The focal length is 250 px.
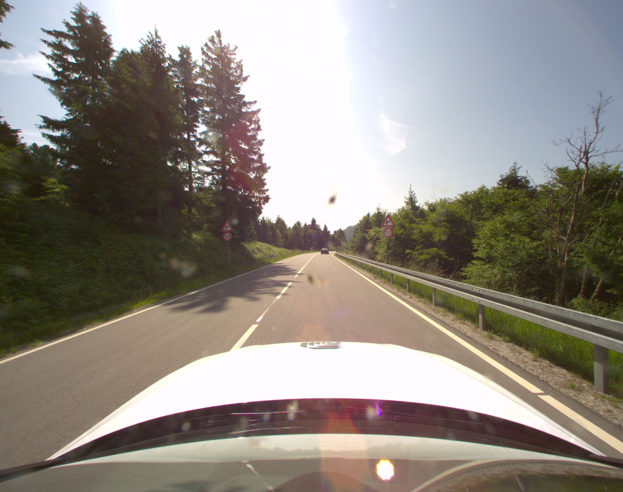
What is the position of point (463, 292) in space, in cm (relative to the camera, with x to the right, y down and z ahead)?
(320, 95, 512)

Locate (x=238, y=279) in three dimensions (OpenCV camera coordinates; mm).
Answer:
(-3760, 1721, 13000)

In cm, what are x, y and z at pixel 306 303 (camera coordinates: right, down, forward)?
(-12, 155, 682)

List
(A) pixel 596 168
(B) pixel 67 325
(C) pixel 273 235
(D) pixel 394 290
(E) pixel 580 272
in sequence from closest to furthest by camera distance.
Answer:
1. (B) pixel 67 325
2. (D) pixel 394 290
3. (E) pixel 580 272
4. (A) pixel 596 168
5. (C) pixel 273 235

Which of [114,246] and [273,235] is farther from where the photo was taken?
[273,235]

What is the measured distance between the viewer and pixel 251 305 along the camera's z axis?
6.65 meters

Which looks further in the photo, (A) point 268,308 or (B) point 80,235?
(B) point 80,235

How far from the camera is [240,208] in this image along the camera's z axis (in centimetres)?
2815

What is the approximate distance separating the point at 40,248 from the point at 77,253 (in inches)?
67.1

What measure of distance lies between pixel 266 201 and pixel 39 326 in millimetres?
27263

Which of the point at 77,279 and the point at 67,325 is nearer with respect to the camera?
the point at 67,325

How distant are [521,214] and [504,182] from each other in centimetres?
963

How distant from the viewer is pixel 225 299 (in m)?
7.81

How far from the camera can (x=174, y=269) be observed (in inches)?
529

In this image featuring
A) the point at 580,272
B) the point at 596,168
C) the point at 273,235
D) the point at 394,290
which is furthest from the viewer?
the point at 273,235

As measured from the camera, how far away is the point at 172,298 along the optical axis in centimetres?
848

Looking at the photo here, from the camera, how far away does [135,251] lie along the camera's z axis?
1218 centimetres

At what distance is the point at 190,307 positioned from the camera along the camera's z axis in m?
6.98

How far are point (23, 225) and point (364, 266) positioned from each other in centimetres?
1755

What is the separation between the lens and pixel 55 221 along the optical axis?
40.3 feet

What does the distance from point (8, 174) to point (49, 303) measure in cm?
704

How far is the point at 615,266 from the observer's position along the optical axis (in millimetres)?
8375

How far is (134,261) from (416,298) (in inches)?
475
